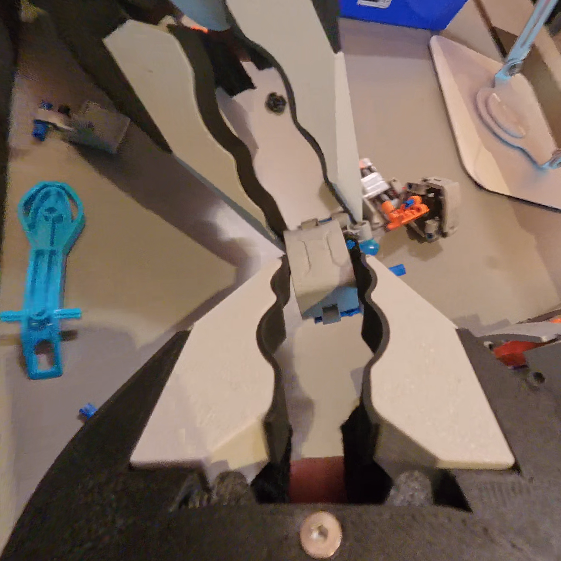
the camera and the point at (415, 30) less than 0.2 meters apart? nope
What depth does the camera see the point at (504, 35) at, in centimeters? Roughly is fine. approx. 49 centimeters
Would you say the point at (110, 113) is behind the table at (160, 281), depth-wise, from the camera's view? yep
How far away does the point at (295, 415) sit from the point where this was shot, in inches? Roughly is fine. approx. 7 inches
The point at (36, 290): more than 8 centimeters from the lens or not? yep
